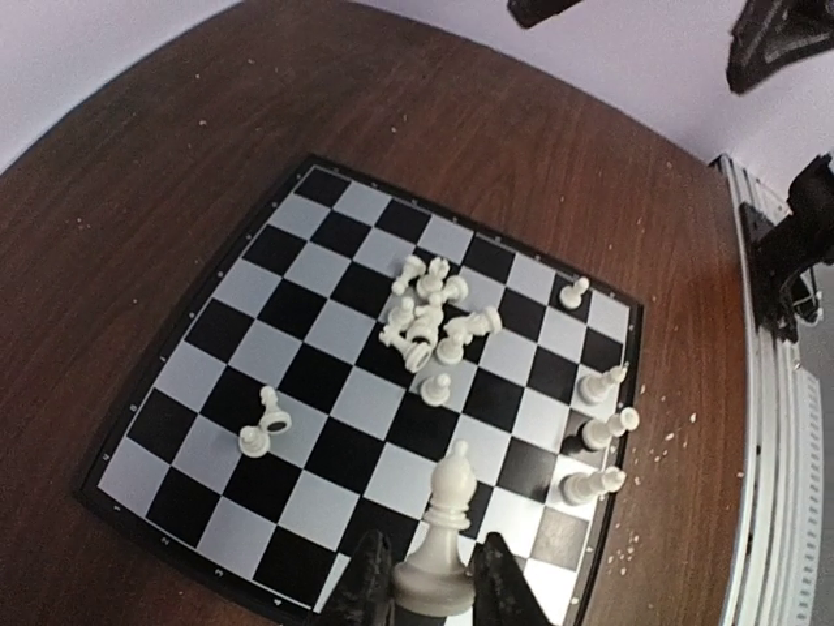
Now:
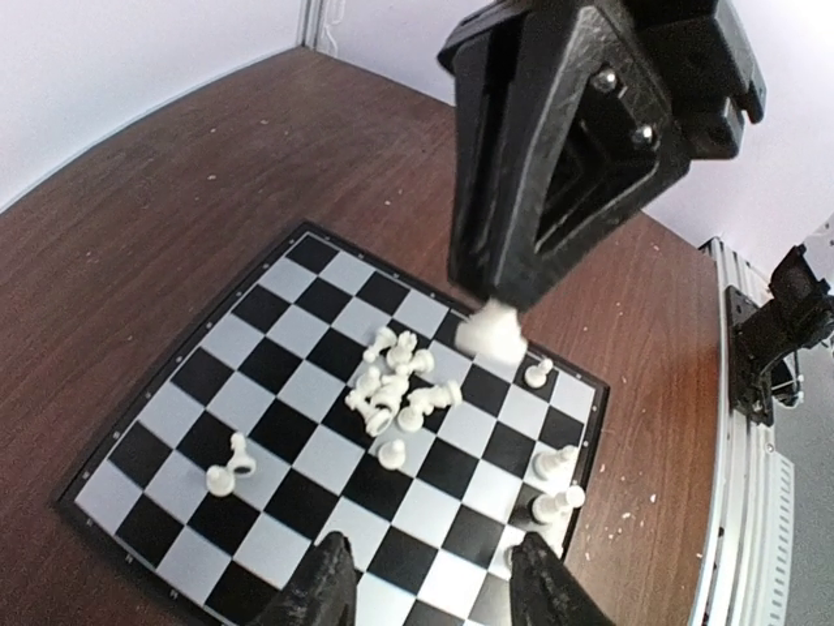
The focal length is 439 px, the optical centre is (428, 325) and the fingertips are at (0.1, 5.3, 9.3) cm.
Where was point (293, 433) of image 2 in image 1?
[327, 379]
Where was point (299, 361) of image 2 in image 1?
[323, 301]
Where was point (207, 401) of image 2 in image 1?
[229, 356]
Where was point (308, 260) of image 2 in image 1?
[319, 194]
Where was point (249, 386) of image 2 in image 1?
[272, 334]
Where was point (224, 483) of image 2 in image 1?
[258, 443]
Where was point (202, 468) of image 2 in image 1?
[232, 430]
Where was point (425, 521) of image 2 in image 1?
[476, 458]
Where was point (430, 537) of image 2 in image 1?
[484, 476]
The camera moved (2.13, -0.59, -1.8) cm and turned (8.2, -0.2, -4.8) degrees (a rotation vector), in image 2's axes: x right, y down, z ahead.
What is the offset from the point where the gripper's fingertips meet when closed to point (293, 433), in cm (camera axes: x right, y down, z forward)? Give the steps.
In image 1: (327, 379)
Lens distortion: too large to triangulate
Depth ≈ 24.4 cm
Right of the camera ≈ -7.9 cm
Down from the camera ≈ 6.3 cm
From the fingertips = (right, down, depth) − fingertips = (-7.9, 6.3, 24.4) − (0.1, 5.3, 9.3) = (-8.0, 1.0, 15.1) cm
Between the fingers? no
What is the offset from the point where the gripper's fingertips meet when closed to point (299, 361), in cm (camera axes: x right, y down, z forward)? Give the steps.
In image 1: (323, 301)
Lens distortion: too large to triangulate
Depth ≈ 27.0 cm
Right of the camera ≈ -8.2 cm
Down from the camera ≈ 2.3 cm
From the fingertips = (right, down, depth) − fingertips = (-8.2, 2.3, 27.0) − (0.1, 5.3, 9.3) = (-8.3, -3.0, 17.7) cm
Between the fingers? no
